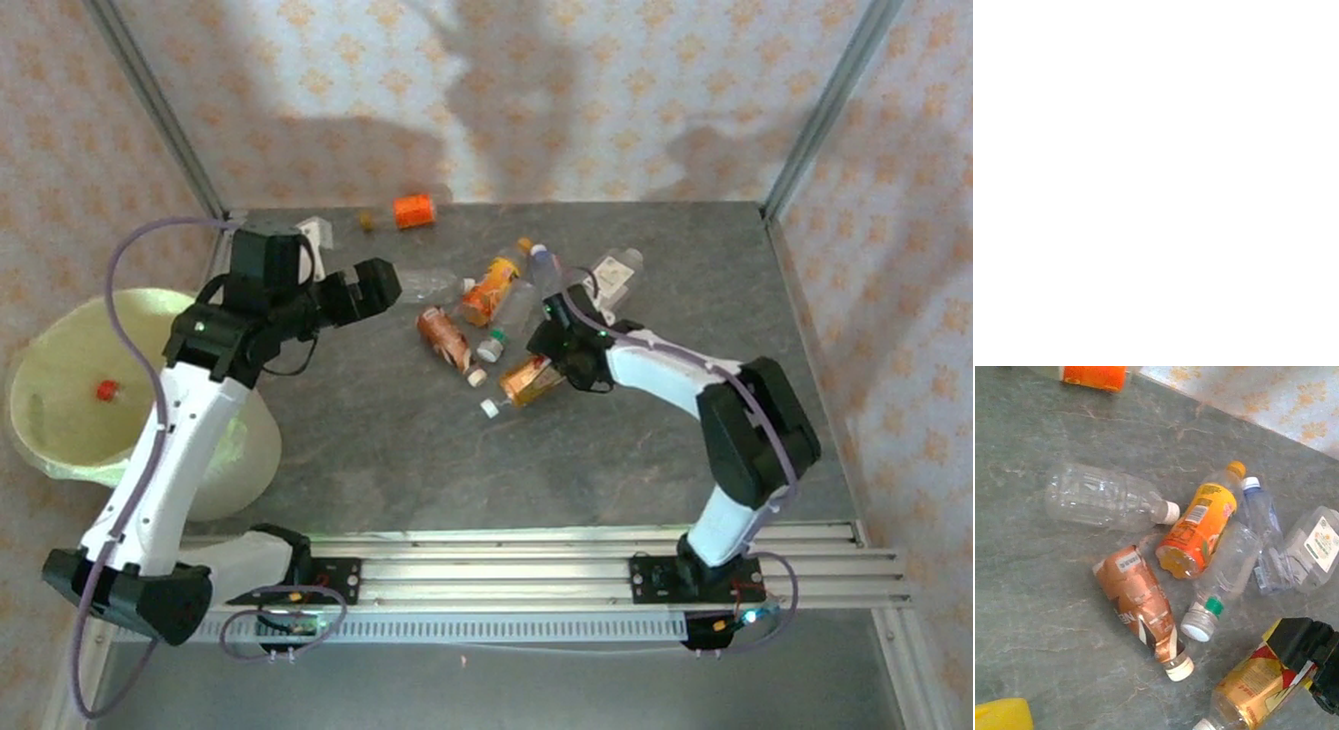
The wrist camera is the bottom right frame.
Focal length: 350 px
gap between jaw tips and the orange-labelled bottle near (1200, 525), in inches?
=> Around 13.9 inches to the orange-labelled bottle near (1200, 525).
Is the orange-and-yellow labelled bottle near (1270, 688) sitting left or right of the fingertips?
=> From what I can see, right.
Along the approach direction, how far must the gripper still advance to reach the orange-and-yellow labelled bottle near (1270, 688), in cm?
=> 22.4 centimetres.
